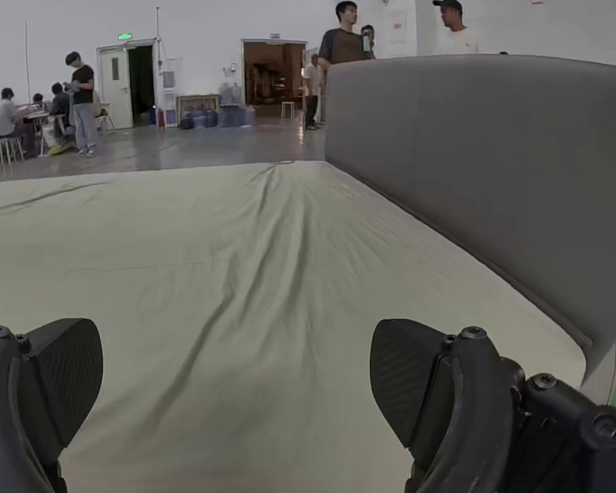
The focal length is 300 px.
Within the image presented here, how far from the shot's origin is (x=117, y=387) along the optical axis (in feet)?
1.15

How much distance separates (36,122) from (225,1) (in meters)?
5.00

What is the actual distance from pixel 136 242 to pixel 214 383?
0.48 meters

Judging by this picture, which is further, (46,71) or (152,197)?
(46,71)

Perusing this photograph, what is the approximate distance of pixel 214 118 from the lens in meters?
5.71

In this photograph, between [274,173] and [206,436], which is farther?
[274,173]

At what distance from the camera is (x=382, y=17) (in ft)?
21.20

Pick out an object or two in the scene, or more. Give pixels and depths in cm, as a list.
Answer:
- grey headboard (493,175): 62.7 cm

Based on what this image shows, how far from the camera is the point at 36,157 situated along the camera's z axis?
321.8 cm

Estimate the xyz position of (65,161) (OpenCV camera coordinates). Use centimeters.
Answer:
(-339.9, -107.7, 309.2)

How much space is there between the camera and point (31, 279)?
479mm

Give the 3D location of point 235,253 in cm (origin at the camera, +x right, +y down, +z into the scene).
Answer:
(-17.5, 1.8, 70.9)

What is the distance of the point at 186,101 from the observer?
5.54 meters

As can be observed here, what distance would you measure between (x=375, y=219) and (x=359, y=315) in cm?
43.3

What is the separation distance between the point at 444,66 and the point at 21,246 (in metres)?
1.30

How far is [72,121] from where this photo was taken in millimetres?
3210

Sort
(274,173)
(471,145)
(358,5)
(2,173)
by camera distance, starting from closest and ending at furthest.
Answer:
(471,145) < (274,173) < (2,173) < (358,5)

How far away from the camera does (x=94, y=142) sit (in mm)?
3378
